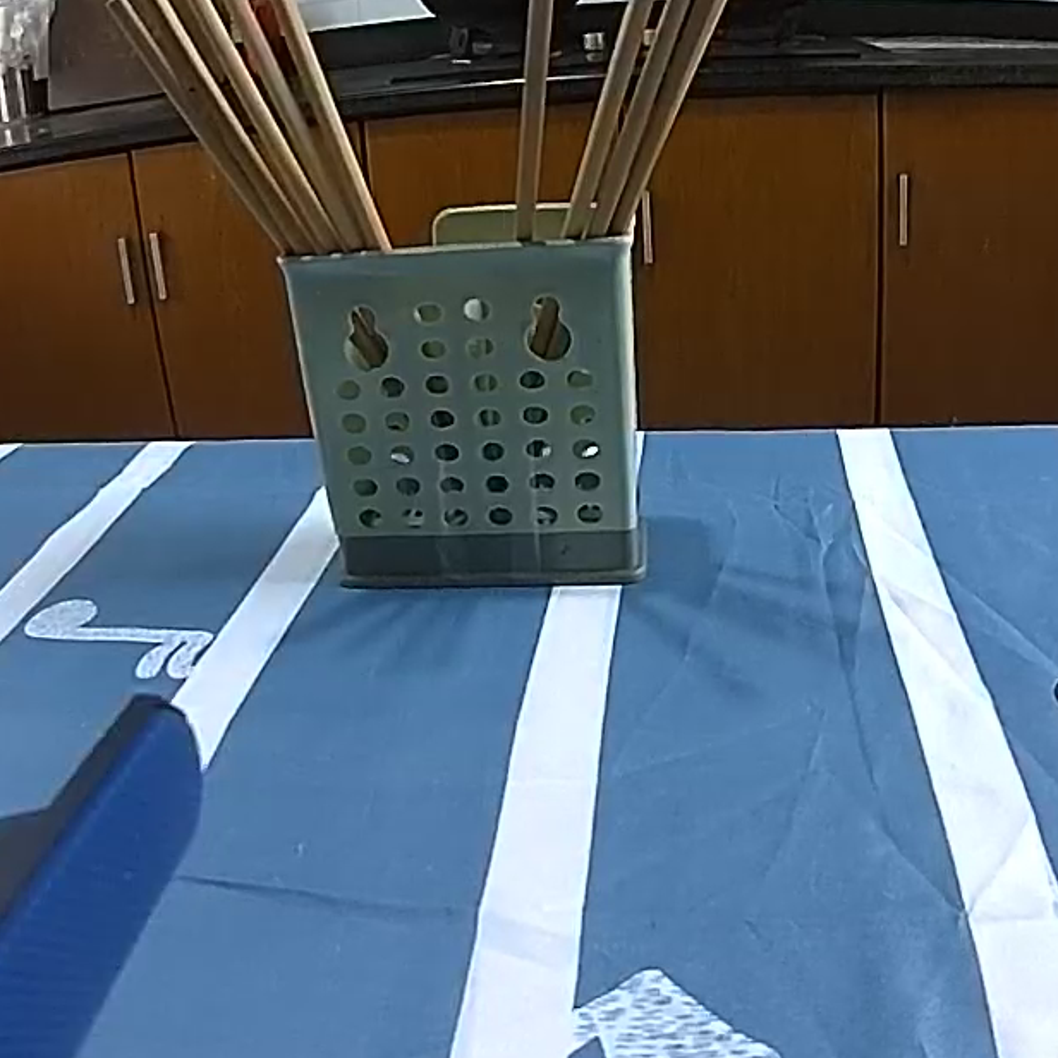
Input: Please work out how wide the basket at (466, 414) is. In mm, please. Leave out the unit.
Output: 127
